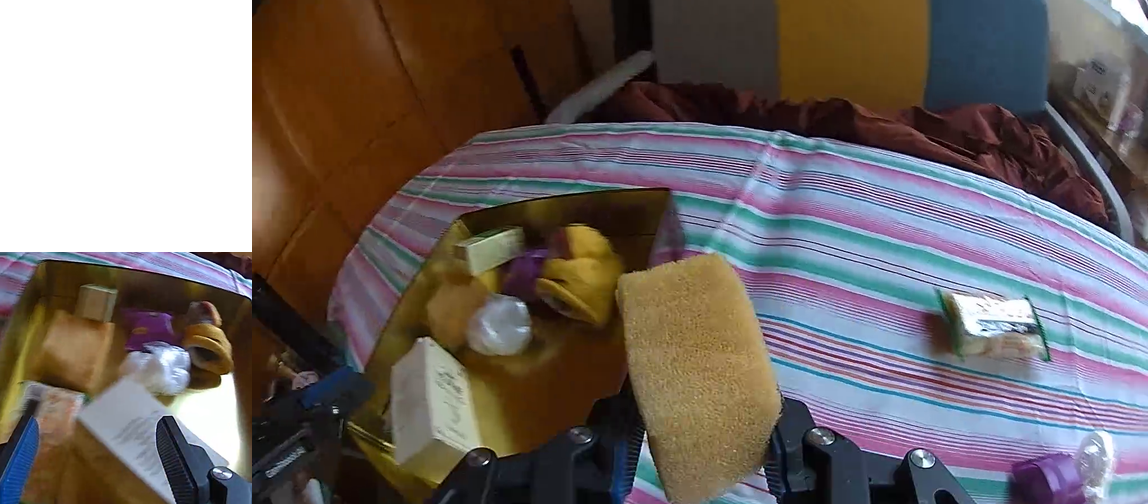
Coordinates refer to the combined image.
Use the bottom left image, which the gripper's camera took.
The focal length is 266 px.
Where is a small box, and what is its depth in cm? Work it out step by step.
Pixel: (96, 302)
Edge pixels: (77, 298), (113, 307)
Size in the image = √((113 − 77)² + (307 − 298)²) = 37 px
Real size ≈ 3.6 cm
Distance = focal length × real size / size in the image = 266 × 3.6 / 37 = 25.9 cm
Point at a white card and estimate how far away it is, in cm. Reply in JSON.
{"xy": [145, 429], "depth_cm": 15.7}
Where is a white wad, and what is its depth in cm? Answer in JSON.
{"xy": [161, 366], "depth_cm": 22.4}
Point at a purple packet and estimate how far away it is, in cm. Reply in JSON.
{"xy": [145, 327], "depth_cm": 26.9}
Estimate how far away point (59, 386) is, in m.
0.221
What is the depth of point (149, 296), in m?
0.323
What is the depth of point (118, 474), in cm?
15.4
